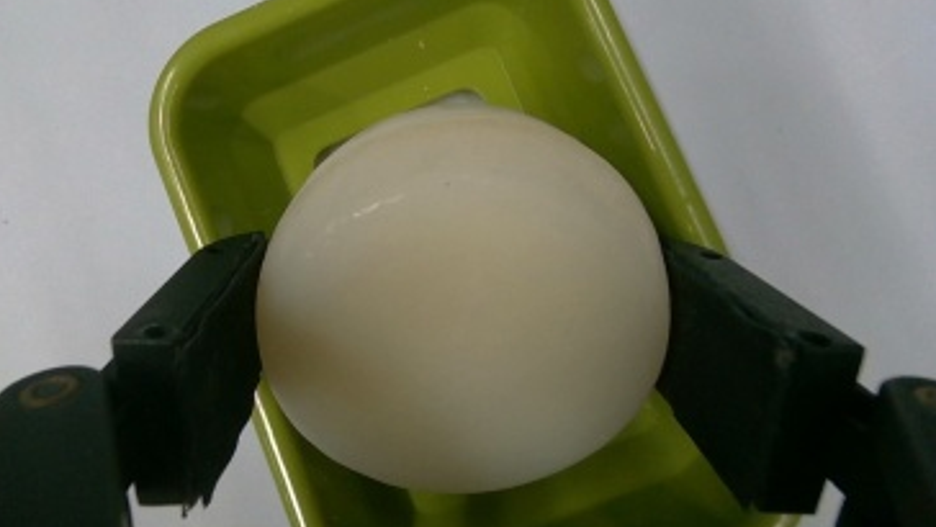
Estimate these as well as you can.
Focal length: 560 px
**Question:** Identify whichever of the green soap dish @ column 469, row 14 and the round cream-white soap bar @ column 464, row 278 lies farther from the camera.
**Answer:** The green soap dish.

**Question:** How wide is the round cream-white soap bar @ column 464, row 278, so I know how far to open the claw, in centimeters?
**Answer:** 5.8 centimeters.

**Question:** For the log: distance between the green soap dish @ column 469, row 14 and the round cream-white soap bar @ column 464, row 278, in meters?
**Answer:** 0.075 meters.

